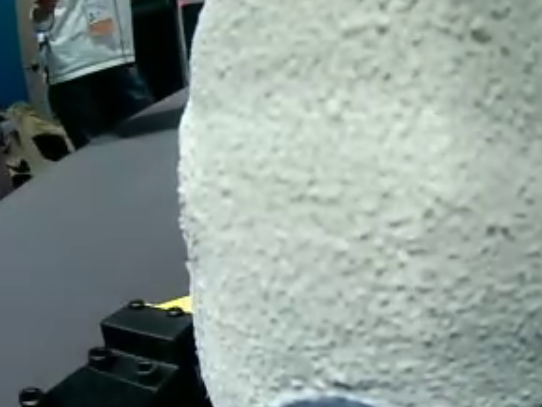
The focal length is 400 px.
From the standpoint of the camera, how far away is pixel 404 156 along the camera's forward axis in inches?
1.84

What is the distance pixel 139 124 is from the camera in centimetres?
48.7

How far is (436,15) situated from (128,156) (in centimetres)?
37.1

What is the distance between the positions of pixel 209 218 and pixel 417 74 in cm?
3.8

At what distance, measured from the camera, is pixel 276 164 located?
54 mm

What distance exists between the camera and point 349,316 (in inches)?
1.89

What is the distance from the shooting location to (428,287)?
0.148 feet

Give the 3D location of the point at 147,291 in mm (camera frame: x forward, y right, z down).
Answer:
(182, -61, 42)

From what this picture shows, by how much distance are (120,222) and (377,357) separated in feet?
0.770

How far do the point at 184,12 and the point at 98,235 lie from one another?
2.055 meters

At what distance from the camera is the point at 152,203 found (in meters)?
0.270

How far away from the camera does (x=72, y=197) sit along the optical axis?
0.304 meters

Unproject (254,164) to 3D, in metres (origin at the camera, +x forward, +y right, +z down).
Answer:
(0.057, -0.002, -0.005)

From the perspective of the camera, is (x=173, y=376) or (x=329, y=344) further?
(x=173, y=376)

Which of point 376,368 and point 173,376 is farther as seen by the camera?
point 173,376

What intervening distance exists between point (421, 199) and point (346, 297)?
0.015 m

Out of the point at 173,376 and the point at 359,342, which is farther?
the point at 173,376

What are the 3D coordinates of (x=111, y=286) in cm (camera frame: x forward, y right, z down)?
(19.1, -8.4, 4.3)

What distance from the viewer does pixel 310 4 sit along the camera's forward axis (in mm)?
51

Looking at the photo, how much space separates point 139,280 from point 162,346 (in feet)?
0.389

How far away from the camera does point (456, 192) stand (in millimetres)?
44
